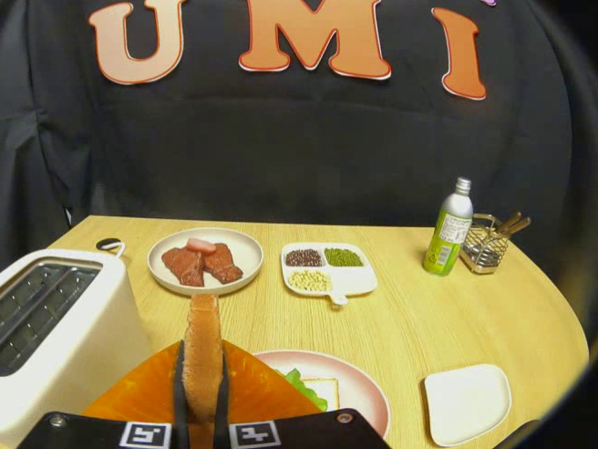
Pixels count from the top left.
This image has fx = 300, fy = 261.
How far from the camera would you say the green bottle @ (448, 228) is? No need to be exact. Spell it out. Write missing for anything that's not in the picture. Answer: five hundred thirteen millimetres
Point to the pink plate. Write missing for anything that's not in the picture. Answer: (363, 387)
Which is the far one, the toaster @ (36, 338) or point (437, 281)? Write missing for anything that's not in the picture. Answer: point (437, 281)
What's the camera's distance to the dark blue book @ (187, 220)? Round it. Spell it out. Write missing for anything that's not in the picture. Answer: missing
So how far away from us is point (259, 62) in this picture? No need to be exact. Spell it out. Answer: six hundred twenty-six millimetres
